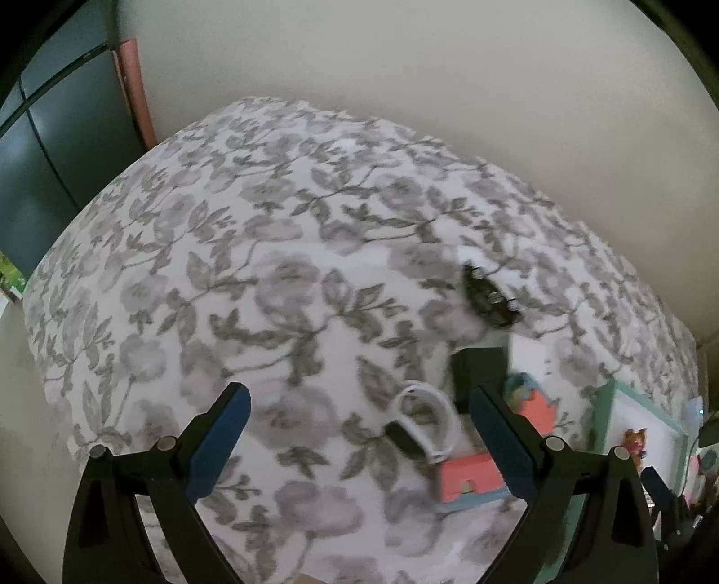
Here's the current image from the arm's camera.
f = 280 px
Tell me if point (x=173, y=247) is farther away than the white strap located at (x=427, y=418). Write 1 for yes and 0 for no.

1

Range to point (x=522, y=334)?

Roughly 24.0 cm

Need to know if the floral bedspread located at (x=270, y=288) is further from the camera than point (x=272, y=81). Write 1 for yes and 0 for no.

0

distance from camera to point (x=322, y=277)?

Roughly 25.1 cm

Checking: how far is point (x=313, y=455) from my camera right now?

Roughly 18.2 cm

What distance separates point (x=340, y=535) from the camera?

Roughly 15.3 cm

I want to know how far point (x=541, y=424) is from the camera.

Roughly 17.1 cm

